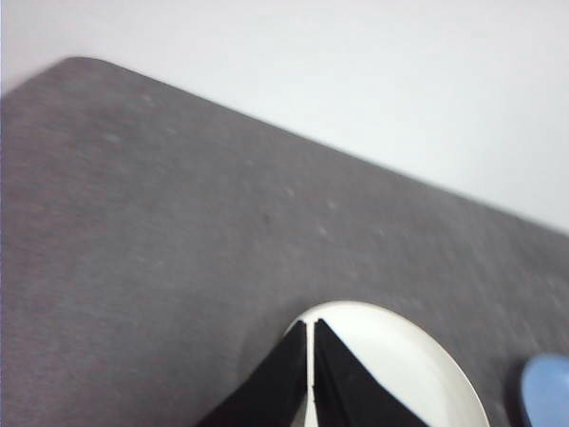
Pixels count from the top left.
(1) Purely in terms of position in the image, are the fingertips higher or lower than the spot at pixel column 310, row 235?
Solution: lower
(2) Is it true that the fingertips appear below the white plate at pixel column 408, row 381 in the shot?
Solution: no
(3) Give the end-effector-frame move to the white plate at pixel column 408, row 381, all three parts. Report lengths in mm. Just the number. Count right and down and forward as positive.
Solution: 94, 215, 237
